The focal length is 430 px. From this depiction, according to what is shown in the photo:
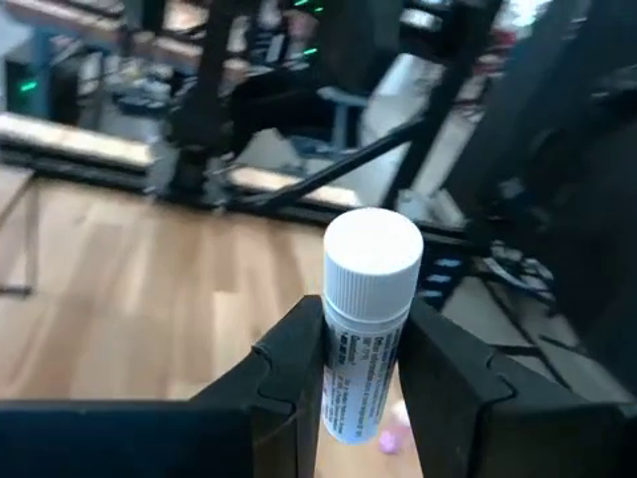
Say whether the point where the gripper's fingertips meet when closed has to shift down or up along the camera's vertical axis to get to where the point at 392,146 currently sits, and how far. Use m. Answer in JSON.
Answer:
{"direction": "up", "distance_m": 0.176}

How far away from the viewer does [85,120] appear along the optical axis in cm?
219.5

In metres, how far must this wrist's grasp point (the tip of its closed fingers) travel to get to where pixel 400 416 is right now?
0.362

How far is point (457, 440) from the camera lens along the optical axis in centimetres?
6.8

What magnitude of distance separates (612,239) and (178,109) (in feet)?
7.990

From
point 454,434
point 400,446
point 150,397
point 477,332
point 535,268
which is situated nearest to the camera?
point 454,434

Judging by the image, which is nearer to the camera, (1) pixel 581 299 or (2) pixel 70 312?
(2) pixel 70 312

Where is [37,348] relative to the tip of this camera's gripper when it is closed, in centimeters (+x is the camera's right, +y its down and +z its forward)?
(-28.4, 8.6, 30.8)

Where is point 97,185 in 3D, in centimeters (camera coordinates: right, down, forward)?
(-33.9, -8.3, 66.5)

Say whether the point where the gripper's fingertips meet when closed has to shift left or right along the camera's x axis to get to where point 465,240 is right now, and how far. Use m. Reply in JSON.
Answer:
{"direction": "right", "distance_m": 0.302}

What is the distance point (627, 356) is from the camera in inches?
84.60

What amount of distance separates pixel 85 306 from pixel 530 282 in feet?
8.868

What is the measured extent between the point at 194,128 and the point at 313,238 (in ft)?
0.876

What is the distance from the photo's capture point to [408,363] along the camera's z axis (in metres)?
0.091

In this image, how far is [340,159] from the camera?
0.730 metres

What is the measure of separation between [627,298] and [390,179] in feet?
6.781

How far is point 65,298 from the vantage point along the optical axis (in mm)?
476

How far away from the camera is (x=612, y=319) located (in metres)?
2.239

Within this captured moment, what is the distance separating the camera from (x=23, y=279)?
0.477 m

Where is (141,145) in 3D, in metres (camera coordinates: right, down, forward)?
(-0.332, -0.175, 0.811)

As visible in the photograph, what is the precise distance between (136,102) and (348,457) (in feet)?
8.283

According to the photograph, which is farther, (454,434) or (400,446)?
(400,446)

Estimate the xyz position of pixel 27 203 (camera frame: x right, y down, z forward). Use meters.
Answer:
(-0.392, -0.047, 0.582)

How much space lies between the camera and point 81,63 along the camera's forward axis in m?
2.029

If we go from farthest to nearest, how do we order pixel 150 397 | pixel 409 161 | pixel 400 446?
pixel 409 161 > pixel 400 446 > pixel 150 397

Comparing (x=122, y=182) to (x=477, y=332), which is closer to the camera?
(x=122, y=182)

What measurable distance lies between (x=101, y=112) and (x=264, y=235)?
6.910ft
